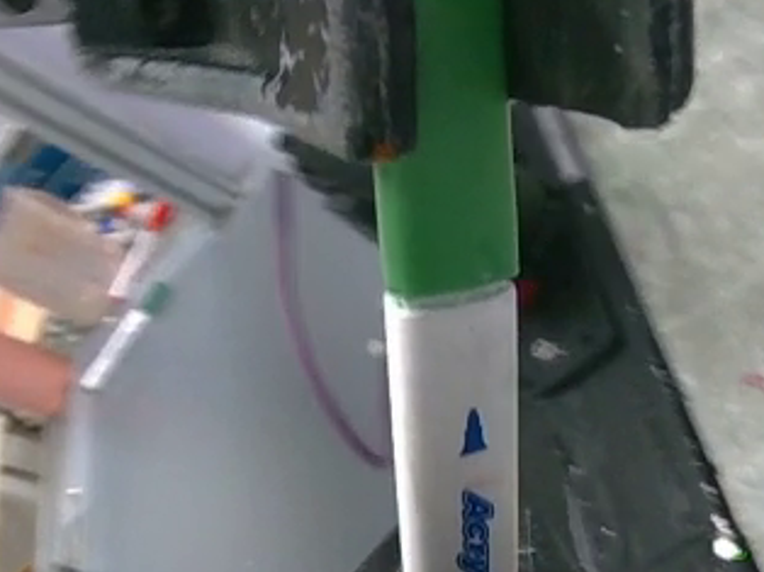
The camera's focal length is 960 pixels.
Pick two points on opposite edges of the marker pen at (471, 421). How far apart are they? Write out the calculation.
Physical span ≈ 1.2 cm
Endpoints: (393, 427), (517, 419)
Apparent span = √((517 - 393)² + (427 - 419)²) = 124 px
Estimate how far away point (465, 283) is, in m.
0.086
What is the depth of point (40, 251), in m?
0.836
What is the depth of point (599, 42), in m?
0.066
